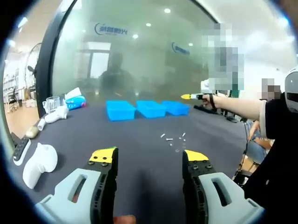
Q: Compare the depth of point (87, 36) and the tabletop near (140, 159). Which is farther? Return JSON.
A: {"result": "point (87, 36)"}
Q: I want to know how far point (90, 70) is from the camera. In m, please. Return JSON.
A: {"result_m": 0.508}
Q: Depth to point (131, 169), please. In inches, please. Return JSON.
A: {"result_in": 7.0}
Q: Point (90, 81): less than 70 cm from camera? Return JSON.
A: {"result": true}
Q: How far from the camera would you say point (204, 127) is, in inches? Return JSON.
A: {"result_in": 17.0}
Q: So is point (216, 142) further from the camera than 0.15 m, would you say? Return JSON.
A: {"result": true}
